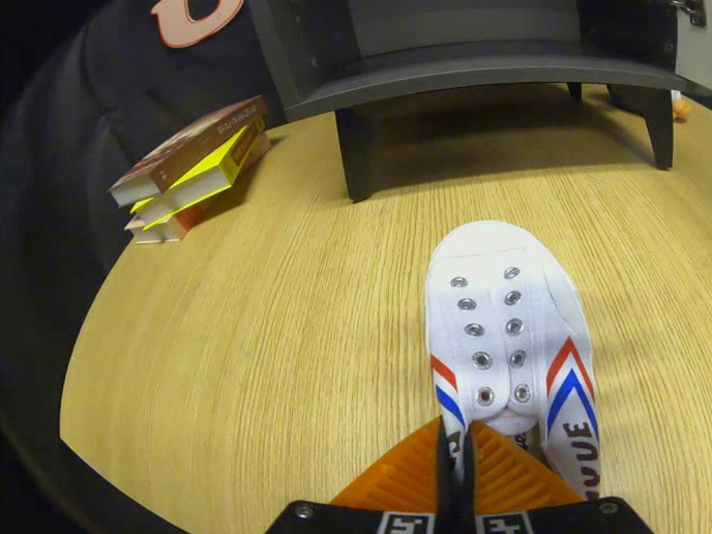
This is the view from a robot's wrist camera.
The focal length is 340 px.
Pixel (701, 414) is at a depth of 8.8 centimeters.
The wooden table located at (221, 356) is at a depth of 23.6 centimeters.
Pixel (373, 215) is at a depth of 29.0 centimeters.
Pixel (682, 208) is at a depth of 17.9 centimeters.
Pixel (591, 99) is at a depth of 36.5 centimeters.
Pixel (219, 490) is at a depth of 16.2 centimeters.
